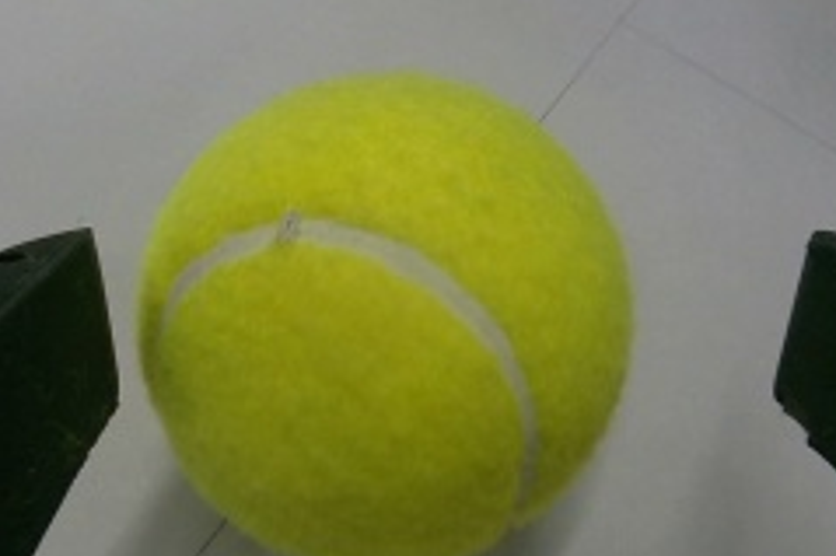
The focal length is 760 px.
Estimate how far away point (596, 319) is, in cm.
8.8
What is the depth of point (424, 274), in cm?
7.7
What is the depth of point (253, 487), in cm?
8.4
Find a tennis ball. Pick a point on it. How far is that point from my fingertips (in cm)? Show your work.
Where the fingertips would meet: pixel (432, 299), depth ≈ 10.8 cm
Tennis ball: pixel (386, 288), depth ≈ 7.7 cm
Forward = object depth - fingertip depth = 7.7 - 10.8 = -3.1 cm
Right of the fingertips ≈ -0.6 cm
Down from the fingertips ≈ 0.0 cm
Distance = sqrt(forward^2 + right^2 + down^2) = sqrt((-3.1)^2 + (-0.6)^2 + 0.0^2) = 3.2 cm
